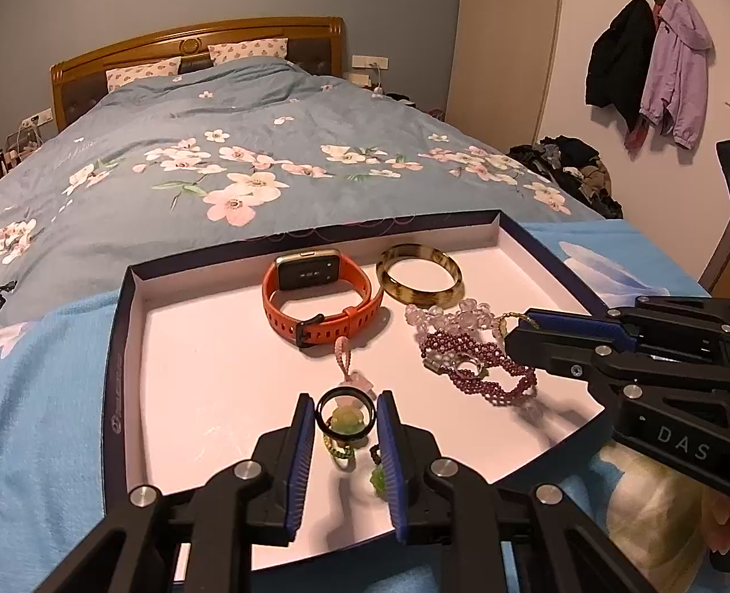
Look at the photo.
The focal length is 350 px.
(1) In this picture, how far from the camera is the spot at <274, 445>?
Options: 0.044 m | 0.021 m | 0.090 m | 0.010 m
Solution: 0.090 m
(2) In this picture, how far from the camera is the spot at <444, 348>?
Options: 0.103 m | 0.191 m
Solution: 0.191 m
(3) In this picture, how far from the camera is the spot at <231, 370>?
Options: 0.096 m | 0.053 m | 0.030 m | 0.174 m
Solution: 0.174 m
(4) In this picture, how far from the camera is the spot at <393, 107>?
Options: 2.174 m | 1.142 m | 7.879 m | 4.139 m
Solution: 1.142 m
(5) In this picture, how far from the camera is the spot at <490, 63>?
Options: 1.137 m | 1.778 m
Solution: 1.778 m
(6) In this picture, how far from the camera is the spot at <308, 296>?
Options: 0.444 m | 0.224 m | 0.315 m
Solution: 0.224 m
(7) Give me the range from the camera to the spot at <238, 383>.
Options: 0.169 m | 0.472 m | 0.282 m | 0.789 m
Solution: 0.169 m
